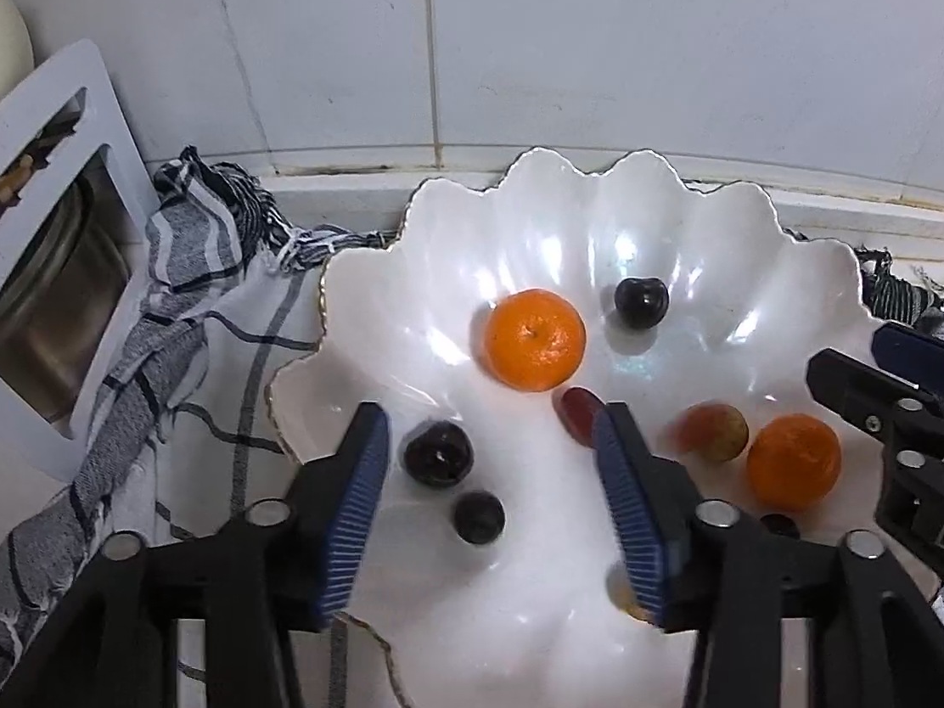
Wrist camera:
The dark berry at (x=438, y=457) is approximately 2.8 centimetres in width.
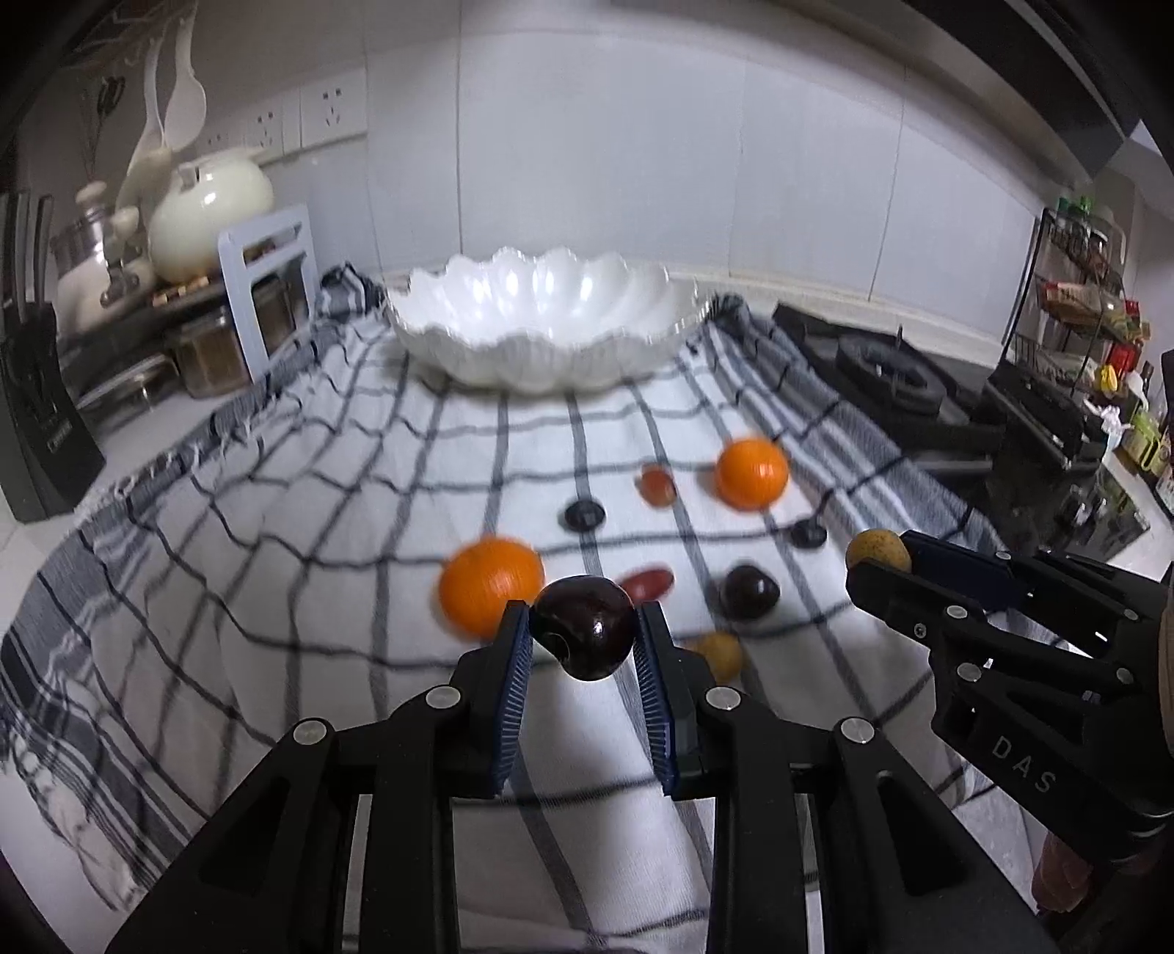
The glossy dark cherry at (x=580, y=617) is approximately 2.8 centimetres in width.
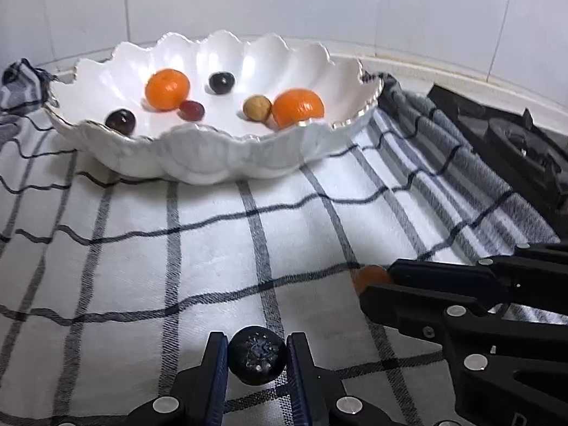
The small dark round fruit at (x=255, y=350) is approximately 2.2 centimetres in width.
